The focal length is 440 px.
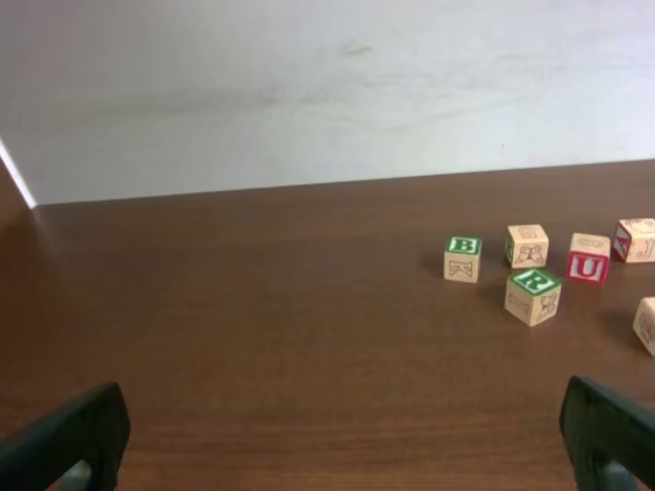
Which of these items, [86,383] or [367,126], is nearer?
[86,383]

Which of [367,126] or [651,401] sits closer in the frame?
[651,401]

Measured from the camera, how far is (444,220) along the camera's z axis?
0.50m

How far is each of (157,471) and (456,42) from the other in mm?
517

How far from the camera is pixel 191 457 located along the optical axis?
0.28 meters

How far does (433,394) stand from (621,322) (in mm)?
163

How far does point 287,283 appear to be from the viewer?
1.435 feet

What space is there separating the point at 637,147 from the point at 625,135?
26 millimetres

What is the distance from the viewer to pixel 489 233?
46.3 centimetres

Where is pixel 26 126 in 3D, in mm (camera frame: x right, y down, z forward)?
(-420, -167, 634)

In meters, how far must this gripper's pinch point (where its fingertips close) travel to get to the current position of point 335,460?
0.20

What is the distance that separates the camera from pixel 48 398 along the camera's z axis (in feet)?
1.14

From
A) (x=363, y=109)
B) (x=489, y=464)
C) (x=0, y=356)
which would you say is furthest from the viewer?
(x=363, y=109)

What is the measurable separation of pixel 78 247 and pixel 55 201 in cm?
18.7

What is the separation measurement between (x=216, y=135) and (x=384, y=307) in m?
0.36

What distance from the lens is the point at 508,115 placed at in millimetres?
552

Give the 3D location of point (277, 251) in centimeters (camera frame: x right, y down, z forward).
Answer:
(-5.4, 0.7, 48.8)

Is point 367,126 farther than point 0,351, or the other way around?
point 367,126

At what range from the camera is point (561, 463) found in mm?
245

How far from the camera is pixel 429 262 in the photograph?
43.4 centimetres

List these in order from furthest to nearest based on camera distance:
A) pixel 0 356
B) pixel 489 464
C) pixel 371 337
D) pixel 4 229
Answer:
pixel 4 229 > pixel 0 356 > pixel 371 337 > pixel 489 464

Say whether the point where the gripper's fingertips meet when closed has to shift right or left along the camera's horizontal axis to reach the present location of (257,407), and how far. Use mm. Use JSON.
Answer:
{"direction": "left", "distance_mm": 52}

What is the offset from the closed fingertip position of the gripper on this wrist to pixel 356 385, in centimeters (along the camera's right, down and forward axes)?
(1.8, 6.6, 22.1)

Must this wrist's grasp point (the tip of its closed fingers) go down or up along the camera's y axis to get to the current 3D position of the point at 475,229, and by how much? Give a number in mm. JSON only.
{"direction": "up", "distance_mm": 51}

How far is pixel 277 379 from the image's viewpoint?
33.1cm

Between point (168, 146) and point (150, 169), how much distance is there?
0.05m

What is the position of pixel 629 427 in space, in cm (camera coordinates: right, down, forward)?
(5.1, 3.1, 7.1)
